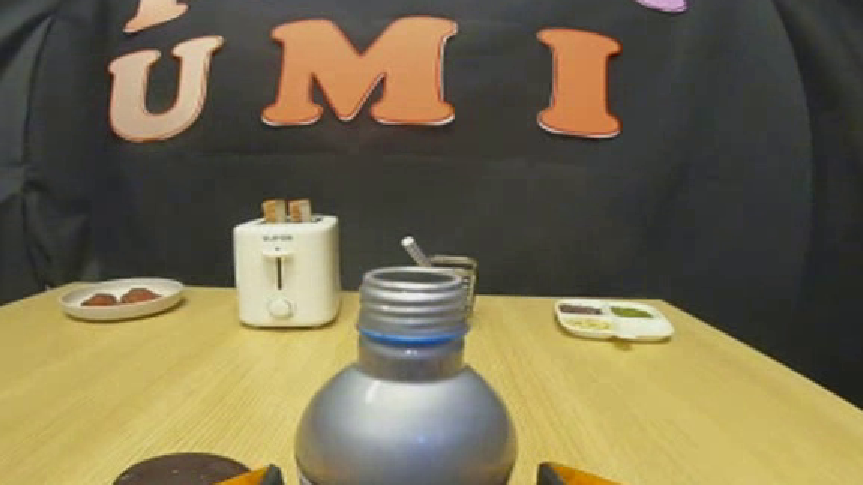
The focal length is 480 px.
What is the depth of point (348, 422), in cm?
14.2
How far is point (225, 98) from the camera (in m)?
0.915
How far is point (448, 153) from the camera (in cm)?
88.9
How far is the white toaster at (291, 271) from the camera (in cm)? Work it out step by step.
True size ≈ 15.4 cm
Opposite edges: (234, 275), (337, 269)
Size in the image = √((337 − 234)² + (275 − 269)²) = 103 px
Depth = focal length × true size / size in the image = 480 × 15.4 / 103 = 71.8 cm
